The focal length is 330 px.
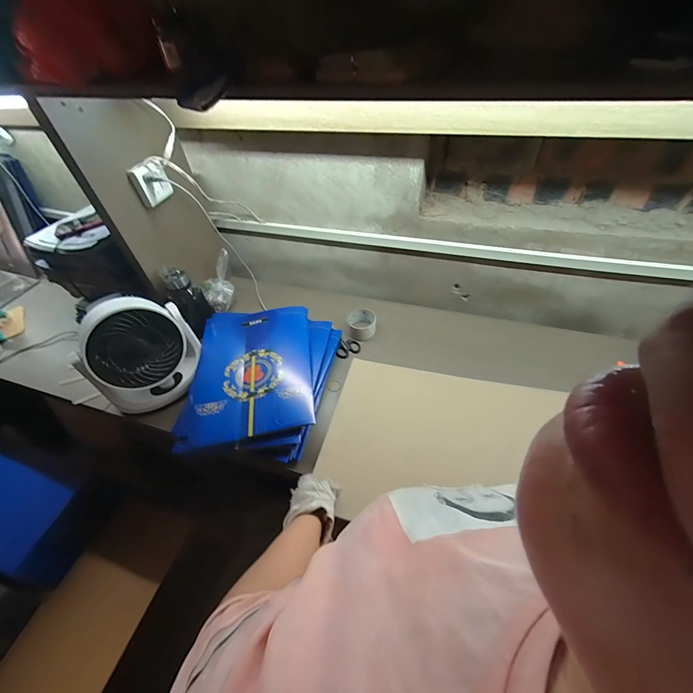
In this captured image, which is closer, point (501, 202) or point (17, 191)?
point (501, 202)

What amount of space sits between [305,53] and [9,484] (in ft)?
5.080

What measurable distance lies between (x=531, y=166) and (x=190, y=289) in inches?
40.65

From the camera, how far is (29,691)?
2.825 feet

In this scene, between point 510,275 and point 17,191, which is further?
point 17,191

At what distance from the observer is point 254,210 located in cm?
116.2

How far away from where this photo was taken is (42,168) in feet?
4.245

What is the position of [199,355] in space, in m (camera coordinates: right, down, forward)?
(-0.412, 0.027, 0.919)

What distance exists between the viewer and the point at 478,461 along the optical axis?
0.875m

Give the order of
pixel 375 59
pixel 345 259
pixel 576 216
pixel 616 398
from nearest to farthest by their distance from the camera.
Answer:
pixel 616 398
pixel 375 59
pixel 576 216
pixel 345 259

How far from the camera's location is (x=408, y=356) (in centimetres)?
90.7

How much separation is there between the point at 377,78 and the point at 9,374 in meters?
1.342

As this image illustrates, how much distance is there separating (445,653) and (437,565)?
0.057 meters

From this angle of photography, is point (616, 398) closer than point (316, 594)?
Yes

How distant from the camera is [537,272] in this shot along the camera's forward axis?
981 millimetres

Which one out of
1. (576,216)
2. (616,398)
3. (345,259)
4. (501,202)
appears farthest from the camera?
(345,259)

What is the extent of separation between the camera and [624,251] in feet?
2.879

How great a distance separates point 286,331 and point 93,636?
1.084m

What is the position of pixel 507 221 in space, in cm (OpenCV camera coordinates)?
(46.0, -35.6, 93.4)

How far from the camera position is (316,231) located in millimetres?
1133

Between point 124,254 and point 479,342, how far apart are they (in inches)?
39.81

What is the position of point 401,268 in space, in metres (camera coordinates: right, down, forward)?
(0.189, -0.268, 1.125)

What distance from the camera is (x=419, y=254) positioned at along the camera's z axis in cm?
105.4
